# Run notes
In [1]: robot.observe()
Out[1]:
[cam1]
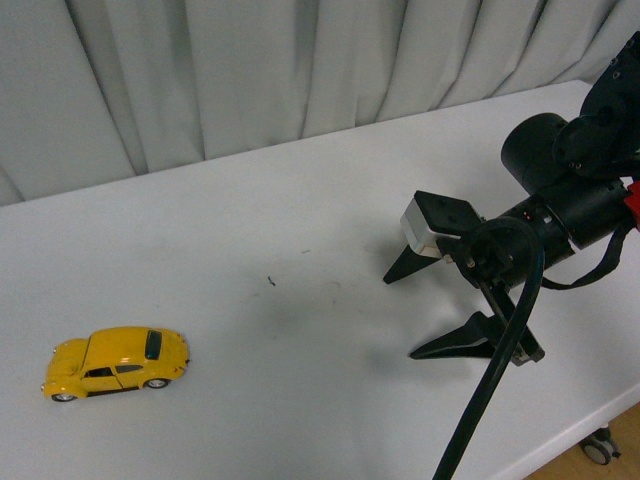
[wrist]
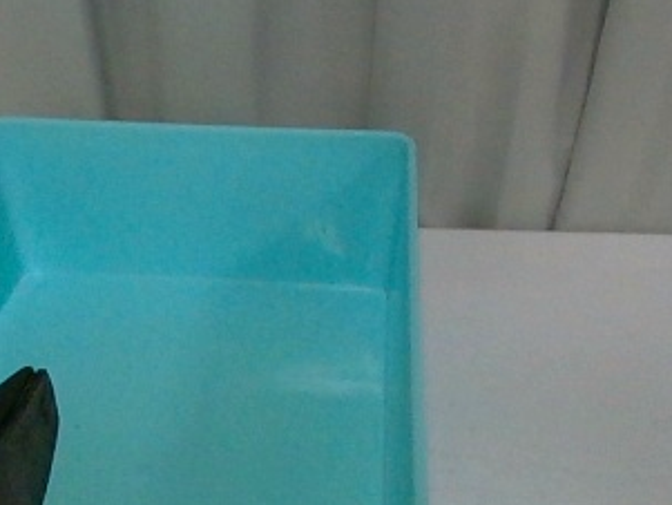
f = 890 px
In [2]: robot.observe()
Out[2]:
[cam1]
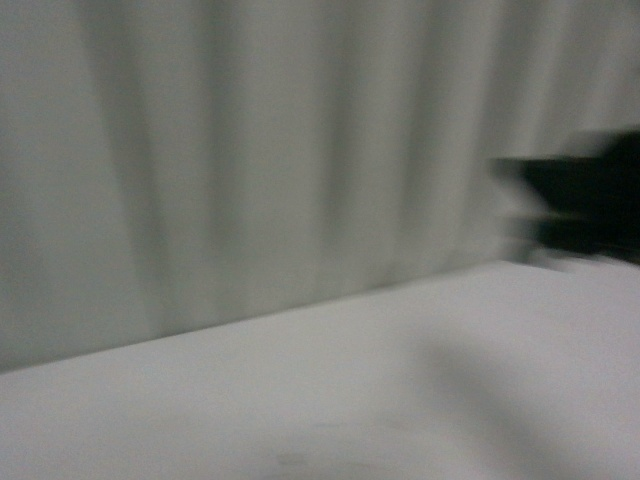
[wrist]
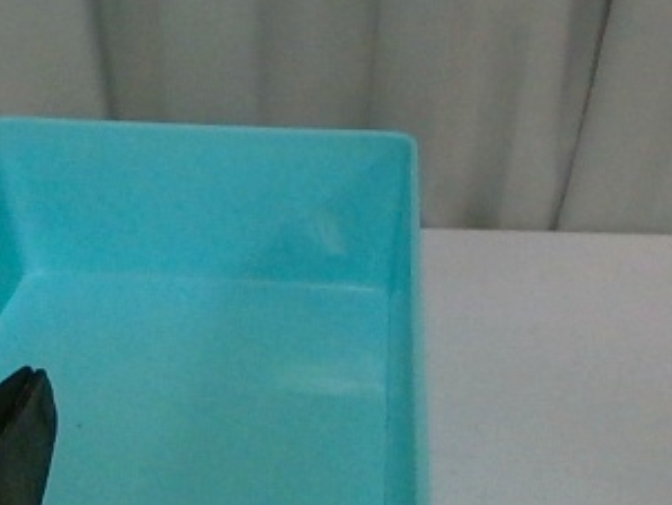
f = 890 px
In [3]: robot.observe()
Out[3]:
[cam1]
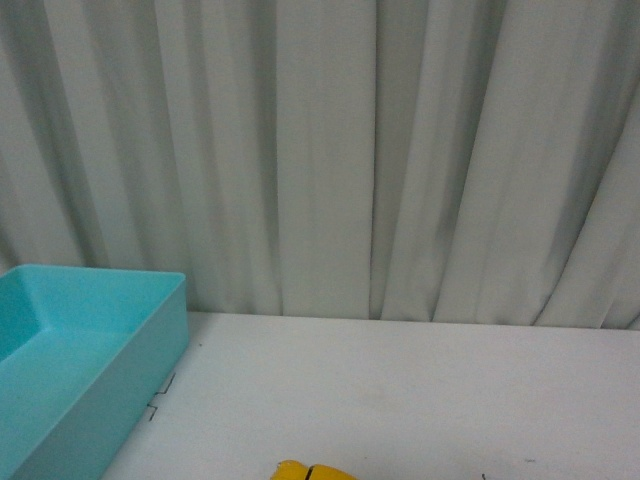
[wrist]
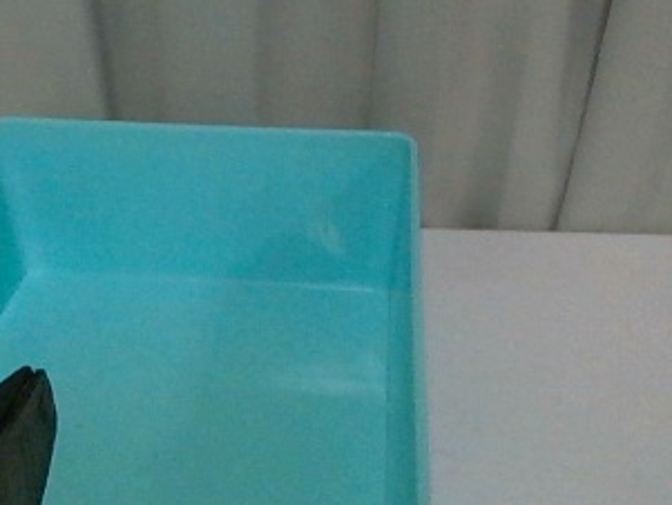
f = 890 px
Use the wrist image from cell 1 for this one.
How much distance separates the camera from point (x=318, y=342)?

19.4 inches

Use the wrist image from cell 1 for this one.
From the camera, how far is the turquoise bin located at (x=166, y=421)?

17.4 inches

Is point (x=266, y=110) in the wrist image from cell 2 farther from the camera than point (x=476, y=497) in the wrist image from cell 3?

yep

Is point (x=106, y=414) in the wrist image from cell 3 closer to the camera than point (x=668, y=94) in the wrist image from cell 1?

yep

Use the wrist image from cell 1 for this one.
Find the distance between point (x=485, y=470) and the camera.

16.9 inches

